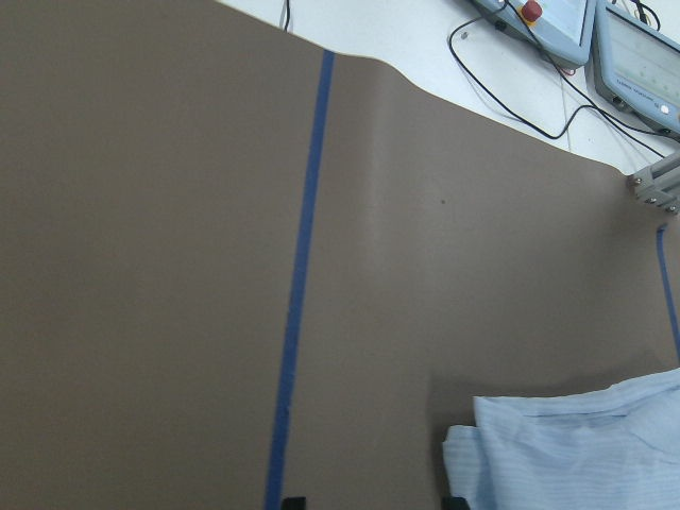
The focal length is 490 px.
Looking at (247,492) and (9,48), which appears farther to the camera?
(9,48)

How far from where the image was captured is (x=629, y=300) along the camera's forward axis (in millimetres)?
482

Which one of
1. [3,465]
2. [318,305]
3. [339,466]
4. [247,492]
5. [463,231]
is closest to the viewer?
[3,465]

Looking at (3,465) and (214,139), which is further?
(214,139)

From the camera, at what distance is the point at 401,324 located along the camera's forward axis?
0.368 meters

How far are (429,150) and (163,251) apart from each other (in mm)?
251

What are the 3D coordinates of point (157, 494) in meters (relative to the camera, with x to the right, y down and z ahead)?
(-0.099, 0.129, 0.268)

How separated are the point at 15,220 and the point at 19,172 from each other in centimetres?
3.2

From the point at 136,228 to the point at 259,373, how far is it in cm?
12.1

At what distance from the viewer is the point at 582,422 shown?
39.9 cm

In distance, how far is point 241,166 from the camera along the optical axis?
1.187 ft

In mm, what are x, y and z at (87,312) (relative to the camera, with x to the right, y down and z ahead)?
(-147, 32, 286)

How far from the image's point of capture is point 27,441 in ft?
0.832

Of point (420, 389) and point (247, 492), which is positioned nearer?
point (247, 492)

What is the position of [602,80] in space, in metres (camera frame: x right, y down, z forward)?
(0.416, -0.282, 0.780)

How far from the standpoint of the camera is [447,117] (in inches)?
18.52

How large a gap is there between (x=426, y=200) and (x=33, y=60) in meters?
0.305

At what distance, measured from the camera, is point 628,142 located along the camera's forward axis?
2.562 ft

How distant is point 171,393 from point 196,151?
16.7cm

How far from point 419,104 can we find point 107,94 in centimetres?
26.5

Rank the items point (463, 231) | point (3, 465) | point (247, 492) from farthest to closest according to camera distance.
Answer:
point (463, 231)
point (247, 492)
point (3, 465)

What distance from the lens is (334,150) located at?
1.318 ft

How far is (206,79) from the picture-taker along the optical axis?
37.7 centimetres
